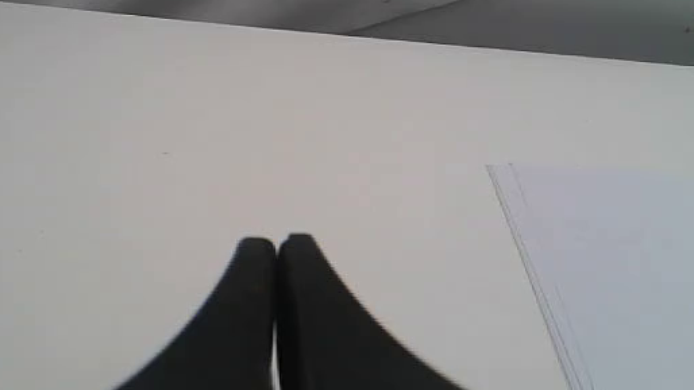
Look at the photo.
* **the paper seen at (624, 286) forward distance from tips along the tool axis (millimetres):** 232
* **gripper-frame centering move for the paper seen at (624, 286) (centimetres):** right by 20.3, then down by 14.7
